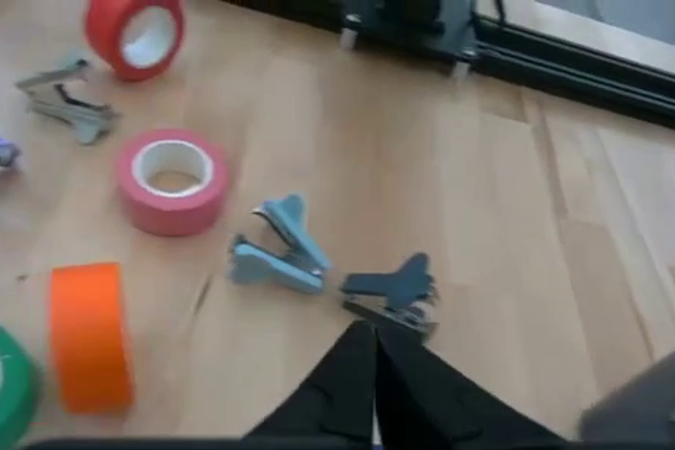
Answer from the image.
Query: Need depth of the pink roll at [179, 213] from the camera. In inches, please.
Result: 10.0in.
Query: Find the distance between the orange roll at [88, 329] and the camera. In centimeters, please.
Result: Roughly 17.5cm from the viewpoint.
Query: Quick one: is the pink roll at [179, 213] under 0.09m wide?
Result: yes
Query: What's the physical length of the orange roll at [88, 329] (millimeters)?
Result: That's around 58mm.
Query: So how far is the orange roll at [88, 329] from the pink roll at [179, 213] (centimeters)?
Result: Roughly 9.5cm in a straight line.
